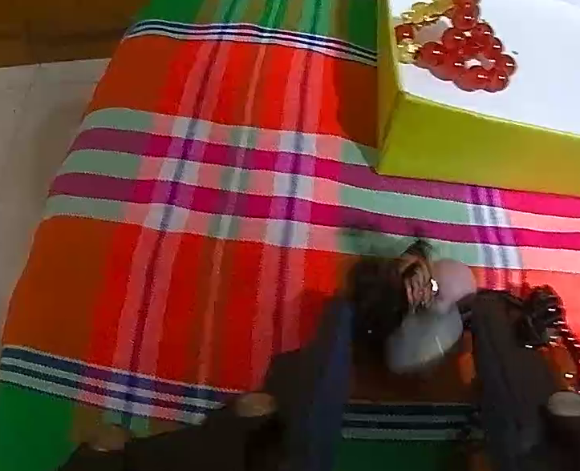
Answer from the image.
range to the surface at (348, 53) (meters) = 0.184
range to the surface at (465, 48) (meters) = 0.174
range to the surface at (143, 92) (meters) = 0.168
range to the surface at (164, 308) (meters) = 0.130
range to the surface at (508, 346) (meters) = 0.092
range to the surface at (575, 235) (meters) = 0.148
